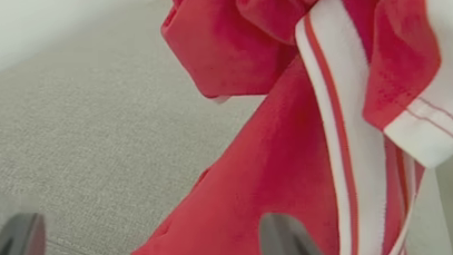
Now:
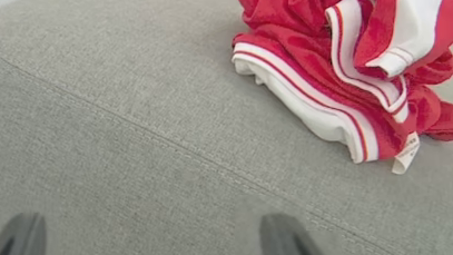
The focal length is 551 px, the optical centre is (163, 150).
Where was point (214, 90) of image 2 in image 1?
[88, 182]
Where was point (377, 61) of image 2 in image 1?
moved
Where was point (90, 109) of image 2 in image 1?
out of view
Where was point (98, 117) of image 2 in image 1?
out of view
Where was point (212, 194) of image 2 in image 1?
out of view
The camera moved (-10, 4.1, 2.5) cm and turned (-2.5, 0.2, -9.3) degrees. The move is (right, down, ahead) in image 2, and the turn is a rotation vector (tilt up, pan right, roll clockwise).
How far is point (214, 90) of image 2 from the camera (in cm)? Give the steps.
Match in image 1: (88, 182)
Lens distortion: small
Corrected for the turn = (88, 182) rotated by (2.5, -0.2, 9.3) degrees = (84, 145)
Parallax in x = 84 - 214 = -130 px
Pixels from centre = 84 - 163 = -79 px
Depth = (focal length * move right - pixels from centre * move ahead) / parallax = (551 * (-10) - (-79) * 2.5) / (-130) = (-5510 - (-197.5)) / (-130) = -5312.5 / (-130) = 40.9 cm
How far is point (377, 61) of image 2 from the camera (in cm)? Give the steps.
Match in image 1: it moved, so can't triangulate
Depth by eye ~ 35.0 cm
